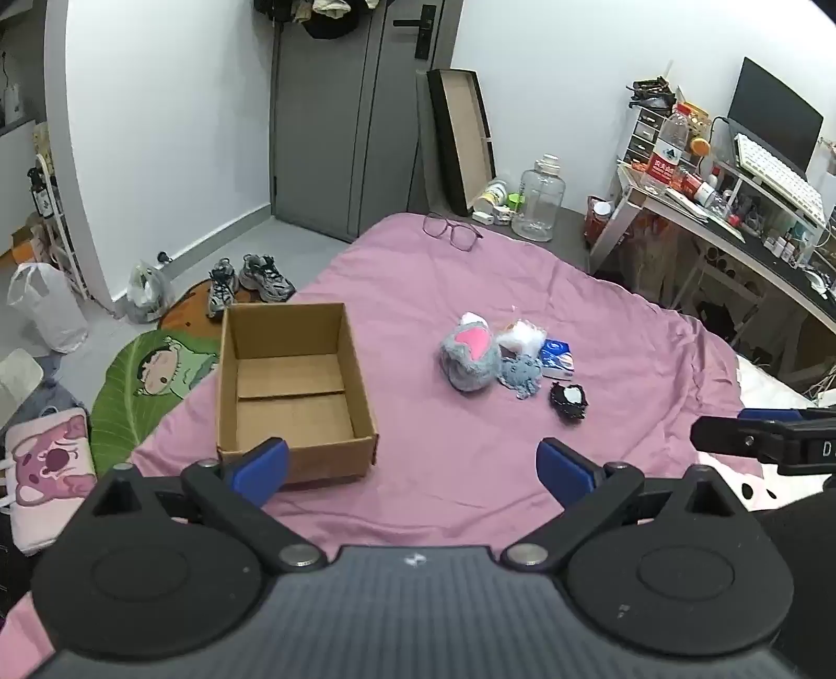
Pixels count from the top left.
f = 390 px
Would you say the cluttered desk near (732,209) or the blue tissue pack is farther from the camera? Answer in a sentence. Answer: The cluttered desk is the farther one.
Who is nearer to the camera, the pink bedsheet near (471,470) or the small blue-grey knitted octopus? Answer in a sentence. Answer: The nearer one is the pink bedsheet.
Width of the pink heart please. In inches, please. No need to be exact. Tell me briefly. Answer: Best guess: 3 inches.
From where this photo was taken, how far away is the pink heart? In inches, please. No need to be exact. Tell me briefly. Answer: Roughly 19 inches.
